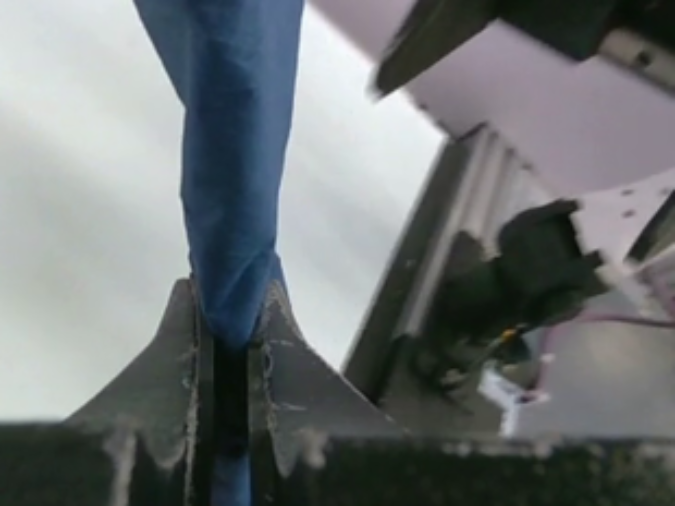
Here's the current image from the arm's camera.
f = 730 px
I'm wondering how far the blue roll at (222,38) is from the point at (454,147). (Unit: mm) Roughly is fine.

about 796 mm

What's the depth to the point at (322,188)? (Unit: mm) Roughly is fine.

about 675 mm

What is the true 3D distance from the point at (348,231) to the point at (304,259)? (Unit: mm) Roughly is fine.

about 71 mm

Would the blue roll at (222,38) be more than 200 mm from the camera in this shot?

no

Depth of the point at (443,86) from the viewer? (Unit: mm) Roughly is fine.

about 898 mm

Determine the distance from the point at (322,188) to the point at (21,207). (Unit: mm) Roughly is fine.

about 290 mm

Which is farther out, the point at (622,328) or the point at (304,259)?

the point at (622,328)

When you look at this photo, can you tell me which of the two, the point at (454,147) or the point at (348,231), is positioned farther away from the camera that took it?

the point at (454,147)

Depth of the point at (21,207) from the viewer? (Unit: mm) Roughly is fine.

about 464 mm

